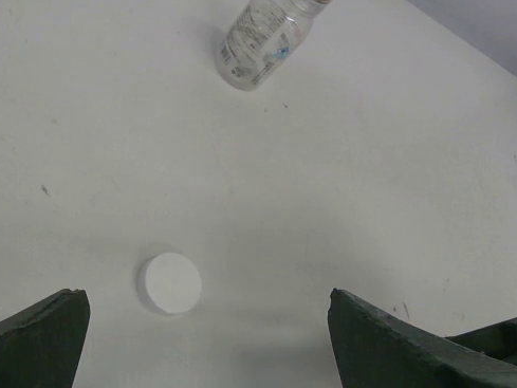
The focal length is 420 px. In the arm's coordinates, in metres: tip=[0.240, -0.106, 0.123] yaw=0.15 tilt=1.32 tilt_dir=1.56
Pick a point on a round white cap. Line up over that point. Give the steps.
Round white cap: pixel (168, 281)
Where the gripper would land: (111, 341)
Gap right in the image ≈ 0.028 m
Gap up in the image ≈ 0.037 m
Image right, in the arm's axes = (cos(yaw), sin(yaw)) = (cos(0.15), sin(0.15)) = (0.989, 0.149)
Image up, in the arm's axes = (-sin(yaw), cos(yaw)) = (-0.149, 0.989)
Move = gap right * image right + gap up * image up = 0.028 * (0.989, 0.149) + 0.037 * (-0.149, 0.989) = (0.022, 0.041) m
New position = tip + move = (0.240, -0.106) + (0.022, 0.041) = (0.262, -0.065) m
Length of the move = sqrt(0.022^2 + 0.041^2) = 0.047 m
Lined up to begin with (within 0.02 m)? 0.047 >= 0.02, so no
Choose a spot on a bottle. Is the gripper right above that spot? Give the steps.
Bottle: pixel (274, 22)
Where the gripper would land: (111, 341)
Gap right in the image ≈ 0.075 m
Gap up in the image ≈ 0.225 m
Image right, in the arm's axes = (cos(yaw), sin(yaw)) = (cos(0.15), sin(0.15)) = (0.989, 0.149)
Image up, in the arm's axes = (-sin(yaw), cos(yaw)) = (-0.149, 0.989)
Move = gap right * image right + gap up * image up = 0.075 * (0.989, 0.149) + 0.225 * (-0.149, 0.989) = (0.041, 0.234) m
New position = tip + move = (0.240, -0.106) + (0.041, 0.234) = (0.281, 0.128) m
Length of the move = sqrt(0.041^2 + 0.234^2) = 0.238 m
Lined up (within 0.02 m)? 0.238 >= 0.02, so no
